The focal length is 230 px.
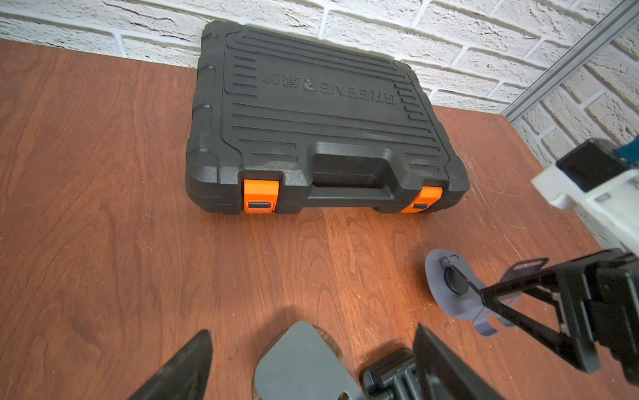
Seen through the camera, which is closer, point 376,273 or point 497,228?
point 376,273

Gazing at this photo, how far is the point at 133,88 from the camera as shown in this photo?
33.3cm

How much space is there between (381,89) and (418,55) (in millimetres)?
189

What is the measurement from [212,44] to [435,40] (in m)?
0.420

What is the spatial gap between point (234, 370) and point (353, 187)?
23.3 cm

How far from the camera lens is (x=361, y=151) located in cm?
29.1

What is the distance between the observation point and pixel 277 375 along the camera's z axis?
19.1cm

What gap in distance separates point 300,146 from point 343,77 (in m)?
0.166

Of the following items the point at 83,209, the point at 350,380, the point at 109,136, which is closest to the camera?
the point at 350,380

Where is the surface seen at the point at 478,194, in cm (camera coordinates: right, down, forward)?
(30.2, -1.0, 43.7)

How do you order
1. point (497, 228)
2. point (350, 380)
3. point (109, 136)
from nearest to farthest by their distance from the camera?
point (350, 380) < point (109, 136) < point (497, 228)

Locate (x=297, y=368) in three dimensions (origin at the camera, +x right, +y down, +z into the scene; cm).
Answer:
(-2.0, 14.2, 19.9)

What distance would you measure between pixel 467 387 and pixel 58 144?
420mm

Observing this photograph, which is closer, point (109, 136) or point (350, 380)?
point (350, 380)

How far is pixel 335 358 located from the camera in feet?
0.703

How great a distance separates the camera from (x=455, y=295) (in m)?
0.275

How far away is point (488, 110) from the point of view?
65.2cm

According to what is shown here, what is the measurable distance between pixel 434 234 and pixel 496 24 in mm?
424

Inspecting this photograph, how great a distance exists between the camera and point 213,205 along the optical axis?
24.2cm

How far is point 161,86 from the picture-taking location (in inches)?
13.74

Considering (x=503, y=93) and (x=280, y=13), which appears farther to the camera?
(x=503, y=93)

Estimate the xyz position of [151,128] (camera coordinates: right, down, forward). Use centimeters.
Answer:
(-23.1, -9.2, 30.9)

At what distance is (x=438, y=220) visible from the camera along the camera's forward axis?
37.3 centimetres
